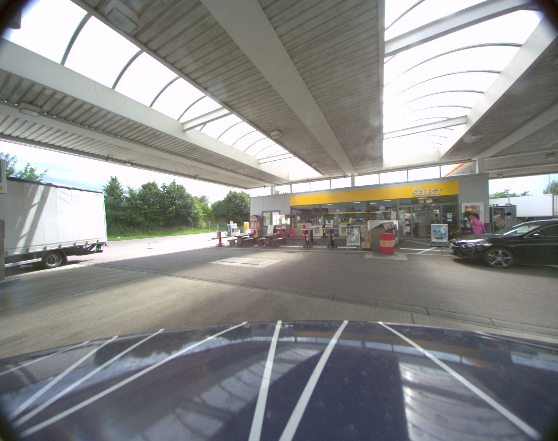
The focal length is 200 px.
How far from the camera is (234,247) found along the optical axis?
46.5ft

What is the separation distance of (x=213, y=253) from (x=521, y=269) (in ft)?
42.3

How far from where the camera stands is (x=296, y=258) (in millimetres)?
9419

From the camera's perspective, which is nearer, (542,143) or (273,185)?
(542,143)

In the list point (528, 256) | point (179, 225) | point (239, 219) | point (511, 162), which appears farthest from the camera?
point (239, 219)

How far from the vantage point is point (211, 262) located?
28.9 ft

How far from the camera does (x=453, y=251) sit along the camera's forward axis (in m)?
7.08

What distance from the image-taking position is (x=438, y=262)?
24.8 ft

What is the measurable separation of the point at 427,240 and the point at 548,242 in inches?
311

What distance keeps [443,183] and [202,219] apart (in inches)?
1419

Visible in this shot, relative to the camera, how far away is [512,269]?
6.31m

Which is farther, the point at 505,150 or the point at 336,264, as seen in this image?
the point at 505,150

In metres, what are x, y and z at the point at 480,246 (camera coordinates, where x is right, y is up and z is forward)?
(6.31, -0.76, 6.17)

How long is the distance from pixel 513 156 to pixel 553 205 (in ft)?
85.3

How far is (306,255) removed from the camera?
395 inches

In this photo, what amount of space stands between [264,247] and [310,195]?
6.22m

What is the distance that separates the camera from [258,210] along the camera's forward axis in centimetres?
1900

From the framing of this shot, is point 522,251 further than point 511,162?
No

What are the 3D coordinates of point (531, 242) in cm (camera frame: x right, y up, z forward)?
(719, -57, 560)

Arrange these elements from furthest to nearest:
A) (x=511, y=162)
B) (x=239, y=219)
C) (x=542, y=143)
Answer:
(x=239, y=219), (x=511, y=162), (x=542, y=143)

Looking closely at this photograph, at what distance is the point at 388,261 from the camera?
27.8 feet

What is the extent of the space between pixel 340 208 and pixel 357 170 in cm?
826

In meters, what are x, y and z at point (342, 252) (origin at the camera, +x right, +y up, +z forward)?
(3.30, -1.56, 10.34)
